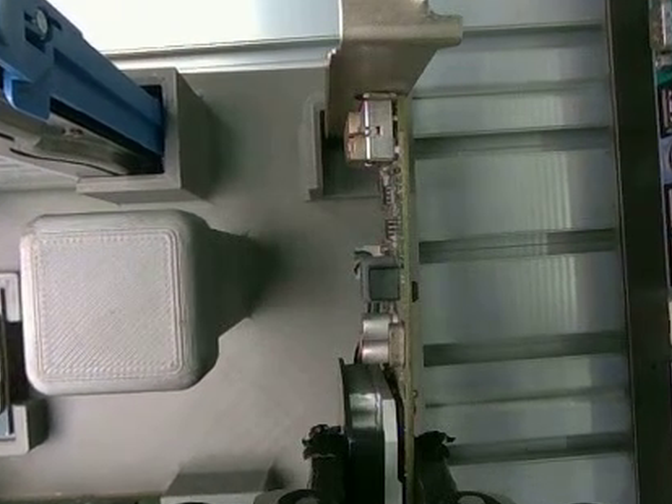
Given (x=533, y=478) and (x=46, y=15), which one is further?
(x=533, y=478)

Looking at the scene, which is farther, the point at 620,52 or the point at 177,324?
the point at 620,52

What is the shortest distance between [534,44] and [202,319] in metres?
0.194

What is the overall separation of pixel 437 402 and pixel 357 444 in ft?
0.369

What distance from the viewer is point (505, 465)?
0.246 metres

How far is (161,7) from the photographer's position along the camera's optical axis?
245mm

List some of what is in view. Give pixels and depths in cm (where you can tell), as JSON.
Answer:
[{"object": "grey fixture tray", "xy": [267, 355], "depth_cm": 24.0}, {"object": "silver bracket", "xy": [387, 28], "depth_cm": 11.8}, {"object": "plain raised grey block", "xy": [120, 295], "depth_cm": 10.0}, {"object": "gpu", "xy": [390, 239]}]

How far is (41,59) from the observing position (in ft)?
0.382

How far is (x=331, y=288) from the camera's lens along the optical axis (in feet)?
0.790

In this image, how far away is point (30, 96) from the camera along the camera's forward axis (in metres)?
0.116

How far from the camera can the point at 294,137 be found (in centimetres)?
24.1

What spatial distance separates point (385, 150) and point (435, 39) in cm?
3.5

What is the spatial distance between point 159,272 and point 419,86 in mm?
171

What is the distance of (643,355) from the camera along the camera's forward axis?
9.06 inches

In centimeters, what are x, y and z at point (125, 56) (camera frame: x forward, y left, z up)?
(24.6, 8.0, 7.5)

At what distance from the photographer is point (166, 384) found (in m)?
0.102

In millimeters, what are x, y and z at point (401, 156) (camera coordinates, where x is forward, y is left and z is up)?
(149, -15, 22)
